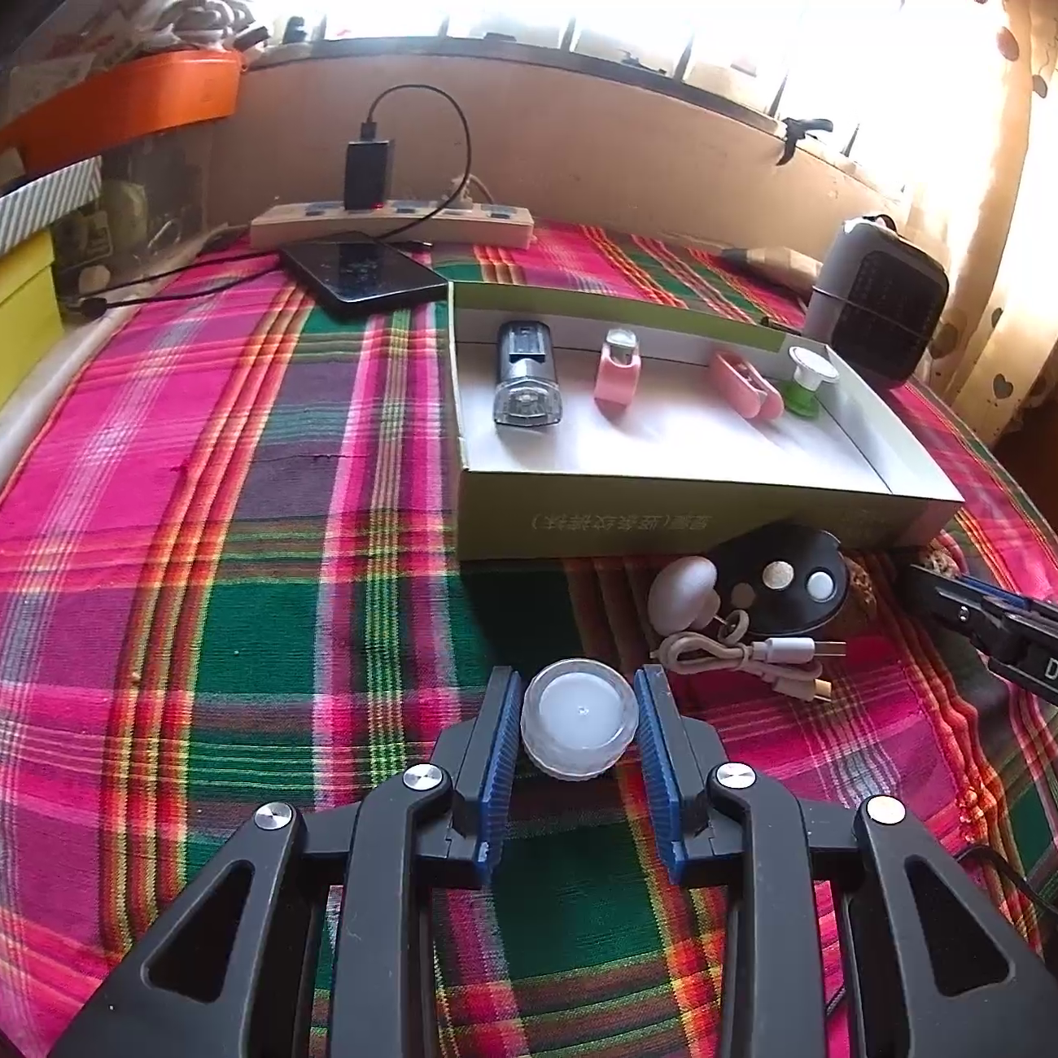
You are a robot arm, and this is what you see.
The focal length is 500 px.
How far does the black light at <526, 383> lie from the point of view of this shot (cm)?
Maybe 18.5 cm.
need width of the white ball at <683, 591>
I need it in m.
It measures about 0.020 m.
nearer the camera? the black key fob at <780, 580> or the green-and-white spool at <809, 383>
The black key fob.
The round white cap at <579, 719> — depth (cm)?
It's roughly 11.3 cm from the lens.
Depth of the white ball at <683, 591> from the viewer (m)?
The camera is 0.137 m from the white ball at <683, 591>.
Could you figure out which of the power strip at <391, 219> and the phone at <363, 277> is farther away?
The power strip lies farther out.
